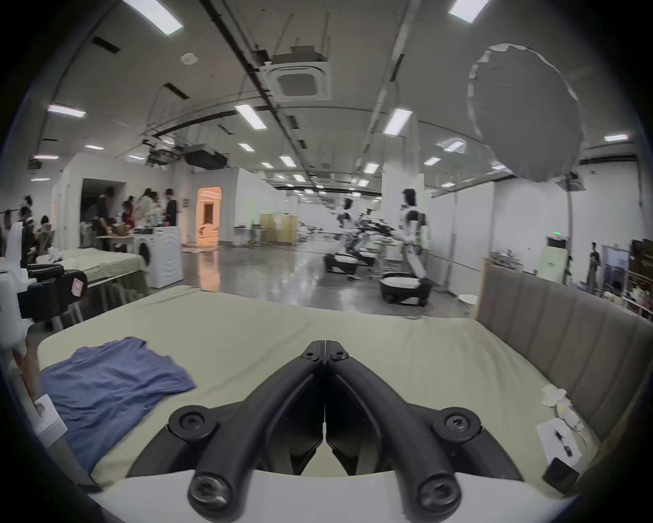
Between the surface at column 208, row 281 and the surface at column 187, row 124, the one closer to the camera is the surface at column 208, row 281.
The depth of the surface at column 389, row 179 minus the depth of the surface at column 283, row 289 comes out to 2.64 m.
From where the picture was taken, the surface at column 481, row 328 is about 0.80 m away.
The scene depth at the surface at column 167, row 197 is 3.19 m.
